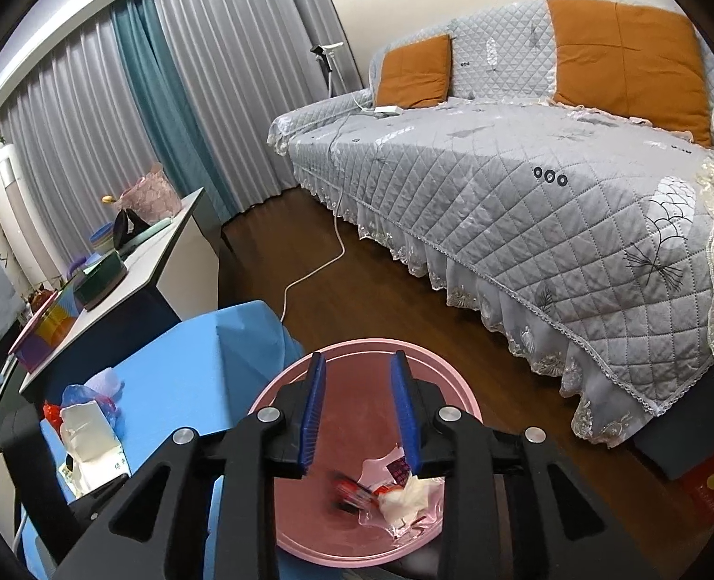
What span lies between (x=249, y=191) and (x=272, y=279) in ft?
4.22

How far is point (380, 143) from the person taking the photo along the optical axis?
1.958 ft

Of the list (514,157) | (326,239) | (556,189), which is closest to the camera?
(556,189)

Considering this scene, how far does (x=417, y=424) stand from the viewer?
7.8 cm

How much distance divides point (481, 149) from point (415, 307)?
18.68 inches

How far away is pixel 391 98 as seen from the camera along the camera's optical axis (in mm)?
1175

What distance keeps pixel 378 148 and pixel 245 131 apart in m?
1.74

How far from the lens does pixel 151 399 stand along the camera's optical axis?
0.990 ft

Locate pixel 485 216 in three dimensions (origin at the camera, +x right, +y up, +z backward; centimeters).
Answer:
(19.6, 11.2, -39.8)

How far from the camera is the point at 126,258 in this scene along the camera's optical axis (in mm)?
638

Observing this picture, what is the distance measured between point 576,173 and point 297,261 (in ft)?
3.50

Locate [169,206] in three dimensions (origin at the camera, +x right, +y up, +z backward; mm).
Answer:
(-651, 292, -813)

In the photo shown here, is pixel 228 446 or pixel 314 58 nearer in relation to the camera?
pixel 228 446

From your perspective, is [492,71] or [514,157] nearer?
[514,157]

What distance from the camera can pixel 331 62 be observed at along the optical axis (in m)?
1.64

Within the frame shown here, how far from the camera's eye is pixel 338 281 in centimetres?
97.4

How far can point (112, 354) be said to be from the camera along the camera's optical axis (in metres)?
0.39

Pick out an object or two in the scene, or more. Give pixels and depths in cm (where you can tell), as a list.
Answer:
- grey quilted sofa [520,172]: 29.9 cm
- round pink plastic basin [455,383]: 25.7 cm
- white-topped sideboard [170,247]: 53.1 cm
- floor [380,289]: 87.2 cm
- white cable [315,271]
